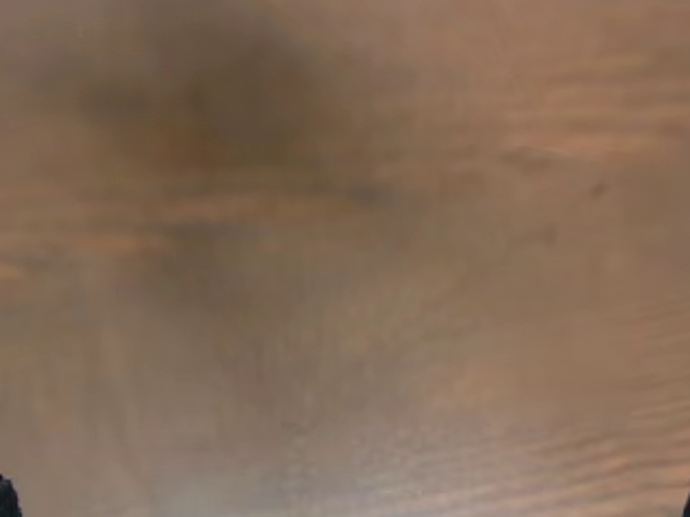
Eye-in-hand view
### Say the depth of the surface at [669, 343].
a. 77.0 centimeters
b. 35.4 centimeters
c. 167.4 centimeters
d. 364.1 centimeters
b. 35.4 centimeters

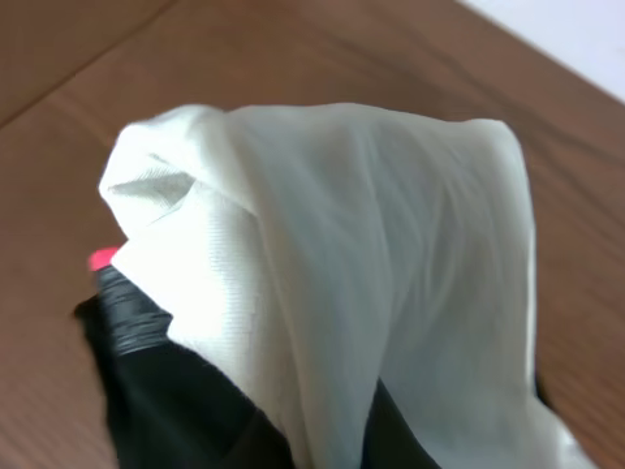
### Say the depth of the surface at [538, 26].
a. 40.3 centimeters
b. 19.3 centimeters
a. 40.3 centimeters

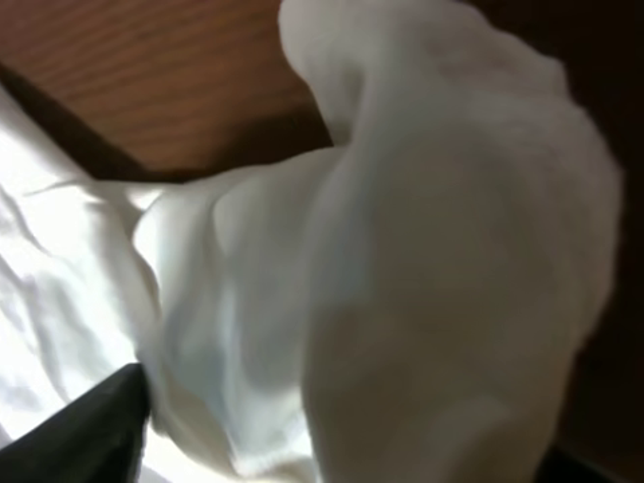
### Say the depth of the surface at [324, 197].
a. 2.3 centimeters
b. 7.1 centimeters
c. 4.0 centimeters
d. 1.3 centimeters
b. 7.1 centimeters

